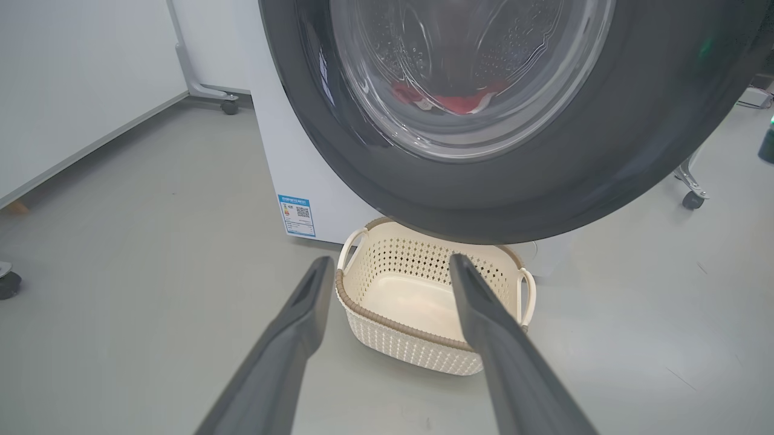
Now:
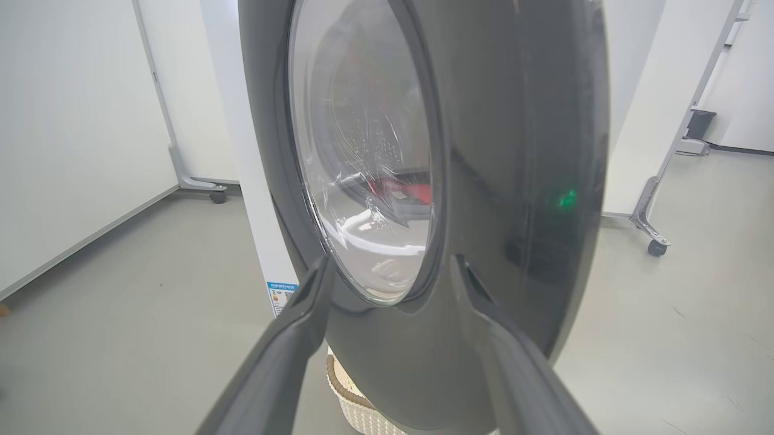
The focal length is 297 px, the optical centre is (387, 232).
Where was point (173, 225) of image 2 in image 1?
[184, 134]
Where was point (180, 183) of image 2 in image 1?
[190, 90]
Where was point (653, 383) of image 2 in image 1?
[661, 332]
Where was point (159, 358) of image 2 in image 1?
[172, 262]
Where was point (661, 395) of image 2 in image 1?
[666, 344]
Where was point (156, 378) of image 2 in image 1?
[170, 280]
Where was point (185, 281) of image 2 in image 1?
[197, 191]
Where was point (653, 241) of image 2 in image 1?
[690, 193]
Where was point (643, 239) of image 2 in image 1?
[680, 190]
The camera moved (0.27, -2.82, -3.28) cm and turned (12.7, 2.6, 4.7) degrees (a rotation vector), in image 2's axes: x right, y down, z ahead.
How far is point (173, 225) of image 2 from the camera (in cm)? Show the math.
Match in image 1: (184, 134)
Lens distortion: small
Without the rotation = (184, 134) rotated by (-12.7, -2.6, -4.7) degrees = (168, 218)
Disparity in y = 218 - 225 = -7 px, too small to triangulate
Estimated depth: about 104.6 cm
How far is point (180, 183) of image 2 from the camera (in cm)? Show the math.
Match in image 1: (190, 90)
Lens distortion: small
Without the rotation = (190, 90) rotated by (-12.7, -2.6, -4.7) degrees = (177, 177)
Disparity in y = 177 - 183 = -6 px, too small to triangulate
Estimated depth: about 117.8 cm
